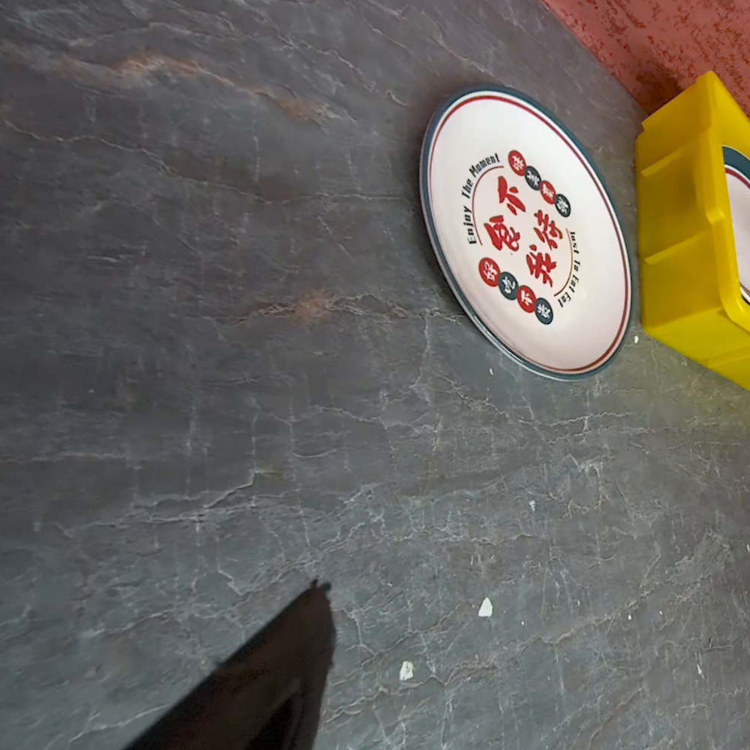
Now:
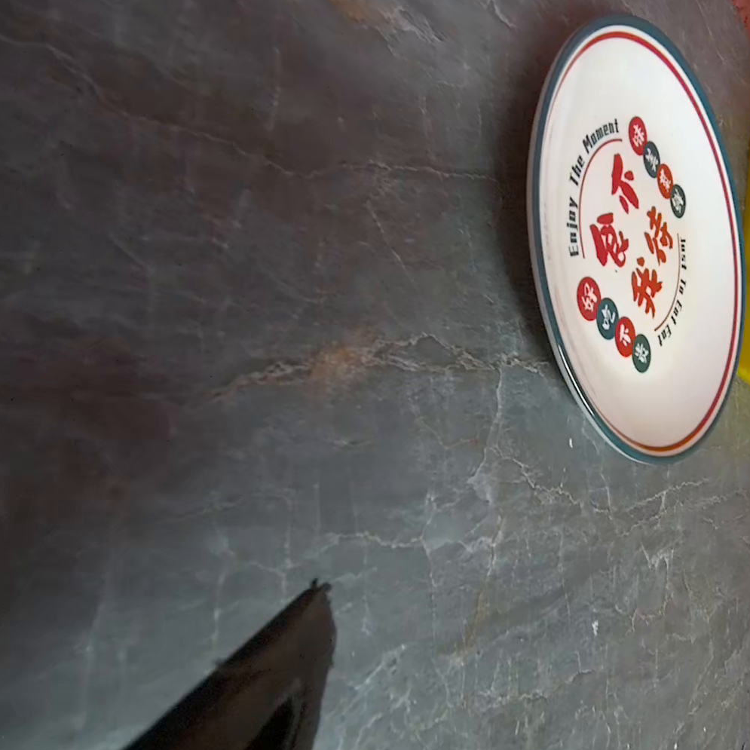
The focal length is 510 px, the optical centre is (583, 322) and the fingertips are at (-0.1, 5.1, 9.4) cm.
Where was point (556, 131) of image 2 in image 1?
[442, 164]
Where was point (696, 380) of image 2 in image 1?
[596, 328]
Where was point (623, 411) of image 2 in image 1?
[531, 347]
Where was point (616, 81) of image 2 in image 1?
[489, 128]
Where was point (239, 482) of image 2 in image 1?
[259, 368]
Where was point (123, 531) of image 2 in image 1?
[199, 386]
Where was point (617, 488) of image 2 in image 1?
[538, 408]
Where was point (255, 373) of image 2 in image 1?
[261, 310]
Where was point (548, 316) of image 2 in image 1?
[451, 281]
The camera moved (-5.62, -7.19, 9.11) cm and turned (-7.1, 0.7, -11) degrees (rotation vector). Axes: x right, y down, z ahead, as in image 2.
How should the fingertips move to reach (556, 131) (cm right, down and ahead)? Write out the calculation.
Match in image 1: (442, 164)
Lens distortion: small
With the camera's turn undone = (442, 164) rotated by (7.1, -0.7, 11) degrees = (469, 65)
Parallax in x = 469 - 556 = -87 px
Pixels from centre = 469 - 583 = -114 px
Depth = (focal length * move right - pixels from centre * move ahead) / parallax = (510 * (-5.62) - (-114) * 9.11) / (-87) = (-2866.2 - (-1038.54)) / (-87) = -1827.66 / (-87) = 21.0 cm
Right of the camera: about -1.1 cm
Down from the camera: about -7.3 cm
From the fingertips = (right, down, depth) - fingertips = (-1.1, -7.3, 21.0) - (-0.1, 5.1, 9.4) = (-1.0, -12.4, 11.6) cm
Would the fingertips close on that exact spot? no
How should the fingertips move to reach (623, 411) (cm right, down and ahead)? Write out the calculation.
Match in image 1: (531, 347)
Lens distortion: small
With the camera's turn undone = (531, 347) rotated by (7.1, -0.7, 11) degrees = (527, 273)
Parallax in y = 273 - 411 = -138 px
Pixels from centre = 273 - 322 = -49 px
Depth = (focal length * move down - pixels from centre * move ahead) / parallax = (510 * (-7.19) - (-49) * 9.11) / (-138) = (-3666.9 - (-446.39)) / (-138) = -3220.51 / (-138) = 23.3 cm
Right of the camera: about 1.8 cm
Down from the camera: about 3.8 cm
From the fingertips = (right, down, depth) - fingertips = (1.8, 3.8, 23.3) - (-0.1, 5.1, 9.4) = (1.9, -1.3, 13.9) cm
Would the fingertips close on that exact spot? no
